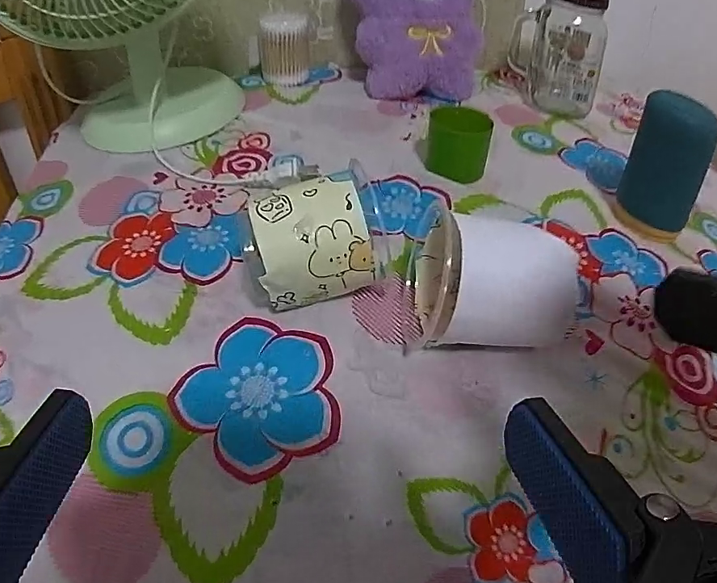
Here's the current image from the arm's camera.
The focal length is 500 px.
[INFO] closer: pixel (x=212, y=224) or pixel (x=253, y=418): Pixel (x=253, y=418).
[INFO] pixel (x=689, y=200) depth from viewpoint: 32 cm.
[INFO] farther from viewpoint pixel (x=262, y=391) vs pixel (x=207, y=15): Pixel (x=207, y=15).
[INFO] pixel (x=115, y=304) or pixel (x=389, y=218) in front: Pixel (x=115, y=304).
